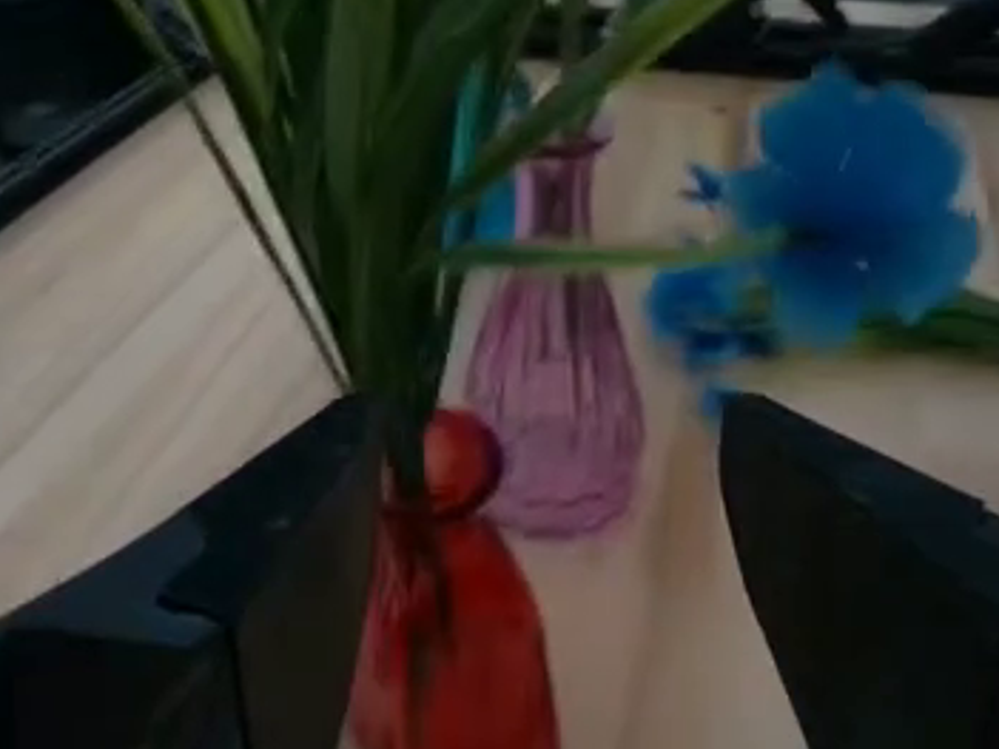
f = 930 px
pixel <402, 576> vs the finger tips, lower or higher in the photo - Lower
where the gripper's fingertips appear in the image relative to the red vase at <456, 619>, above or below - Above
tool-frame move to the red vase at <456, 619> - Left by 1.5 centimetres; down by 9.6 centimetres; forward by 8.3 centimetres
